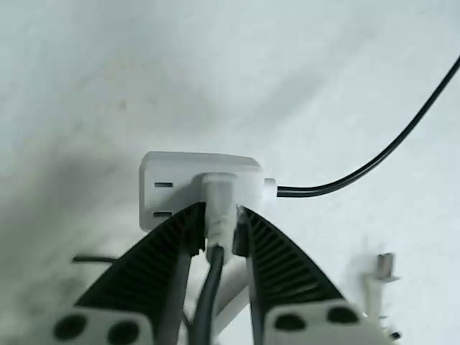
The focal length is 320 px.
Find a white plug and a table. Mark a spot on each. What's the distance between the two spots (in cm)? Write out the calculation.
White plug: pixel (217, 188), depth ~ 13.5 cm
Table: pixel (108, 71), depth ~ 20.0 cm
Offset across the image ~ 9.9 cm
Depth offset = 20.0 - 13.5 = 6.5 cm
Distance = sqrt(offset across the image**2 + depth offset**2) = sqrt(9.9**2 + 6.5**2) = 11.8 cm
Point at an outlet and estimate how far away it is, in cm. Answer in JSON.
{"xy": [169, 184], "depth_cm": 14.4}
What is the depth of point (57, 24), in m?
0.20
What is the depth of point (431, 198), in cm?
23.7
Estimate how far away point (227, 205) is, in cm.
13.0
